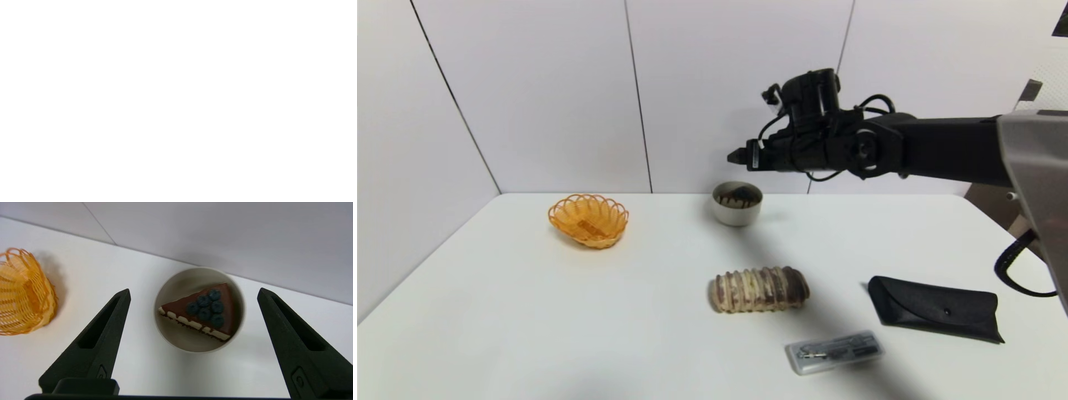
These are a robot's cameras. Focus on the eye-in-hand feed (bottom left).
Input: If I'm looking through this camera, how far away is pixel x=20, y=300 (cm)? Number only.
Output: 34.2
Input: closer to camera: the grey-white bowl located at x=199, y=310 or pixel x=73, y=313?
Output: grey-white bowl located at x=199, y=310
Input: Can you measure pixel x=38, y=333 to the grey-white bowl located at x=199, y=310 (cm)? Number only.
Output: 30.5
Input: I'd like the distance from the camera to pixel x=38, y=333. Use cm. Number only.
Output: 33.4
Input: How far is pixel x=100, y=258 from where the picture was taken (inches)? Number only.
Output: 15.4
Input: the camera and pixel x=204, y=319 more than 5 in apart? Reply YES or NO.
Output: YES
